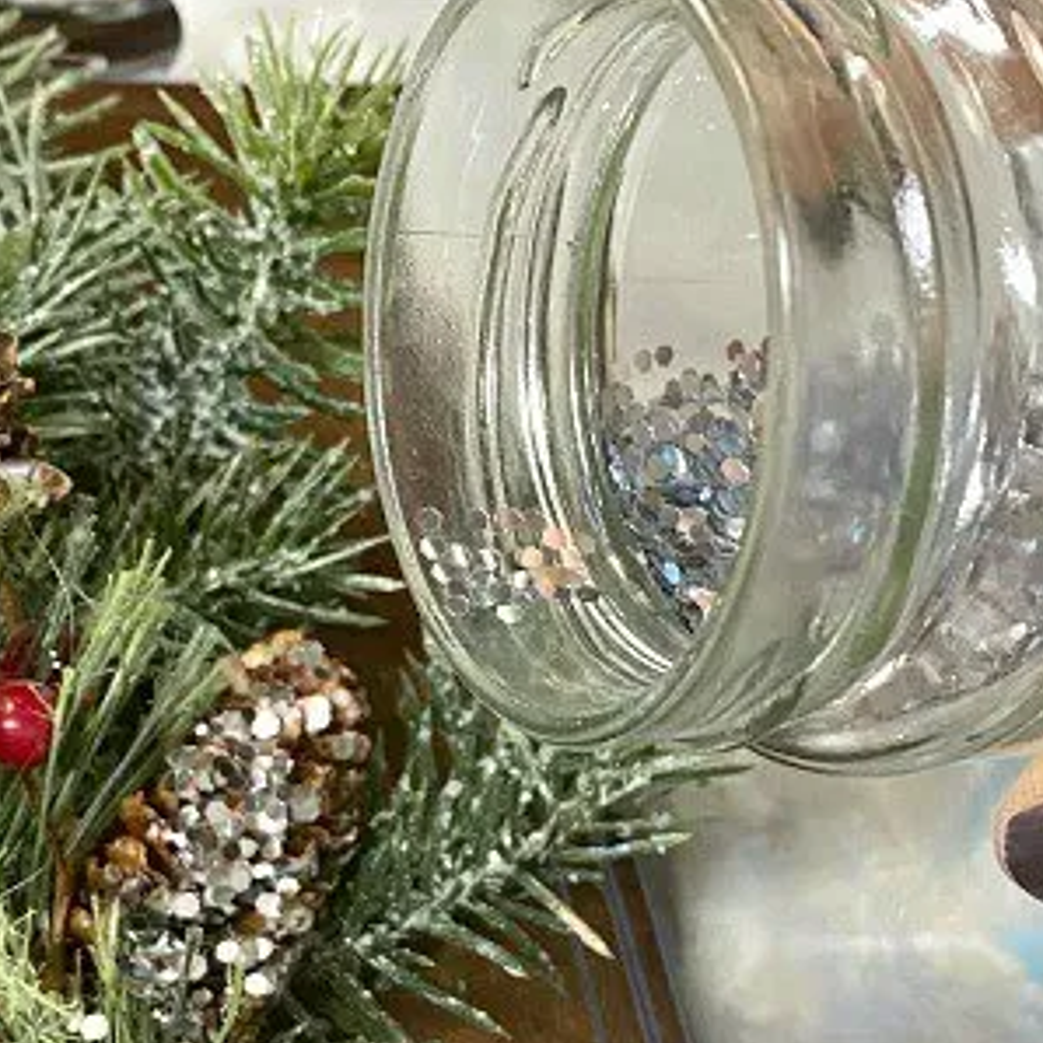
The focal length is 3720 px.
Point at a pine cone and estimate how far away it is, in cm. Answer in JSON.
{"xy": [236, 838], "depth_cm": 32.1}
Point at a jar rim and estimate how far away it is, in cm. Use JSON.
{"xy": [775, 544], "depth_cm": 25.8}
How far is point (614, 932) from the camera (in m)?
0.362
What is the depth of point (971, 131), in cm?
27.6
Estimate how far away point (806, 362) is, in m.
0.258
